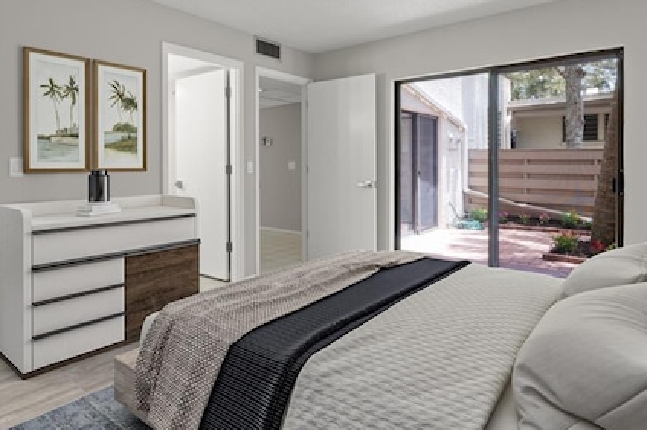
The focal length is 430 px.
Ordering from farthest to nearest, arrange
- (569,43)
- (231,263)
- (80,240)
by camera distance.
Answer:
(231,263) > (569,43) > (80,240)

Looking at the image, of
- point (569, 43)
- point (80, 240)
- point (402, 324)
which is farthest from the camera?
point (569, 43)

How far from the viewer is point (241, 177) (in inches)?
172

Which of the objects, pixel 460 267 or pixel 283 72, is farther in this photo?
pixel 283 72

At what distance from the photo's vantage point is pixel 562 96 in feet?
13.1

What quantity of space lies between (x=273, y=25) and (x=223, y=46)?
0.54m

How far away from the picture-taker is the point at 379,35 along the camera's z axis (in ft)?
15.0

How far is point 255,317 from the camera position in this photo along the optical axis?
1.64 metres

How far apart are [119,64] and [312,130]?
2.53 meters

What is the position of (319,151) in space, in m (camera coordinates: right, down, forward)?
(-0.07, -0.78, 5.18)

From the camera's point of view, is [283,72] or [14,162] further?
[283,72]

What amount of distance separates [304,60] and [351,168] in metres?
1.48

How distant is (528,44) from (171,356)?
387 centimetres

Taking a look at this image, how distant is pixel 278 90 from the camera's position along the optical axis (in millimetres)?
6402

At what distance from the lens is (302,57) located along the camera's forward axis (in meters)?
5.10

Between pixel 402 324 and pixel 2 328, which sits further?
pixel 2 328

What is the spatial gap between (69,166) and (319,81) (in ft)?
10.5

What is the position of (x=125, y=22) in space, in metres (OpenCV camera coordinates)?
(-1.59, -1.54, 3.16)

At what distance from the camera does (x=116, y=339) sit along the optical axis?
282 cm

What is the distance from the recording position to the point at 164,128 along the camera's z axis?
3511mm

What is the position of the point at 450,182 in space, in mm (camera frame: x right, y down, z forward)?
(1317, -368, 4724)

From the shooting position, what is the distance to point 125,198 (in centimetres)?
328

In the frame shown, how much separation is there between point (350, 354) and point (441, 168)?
373 cm
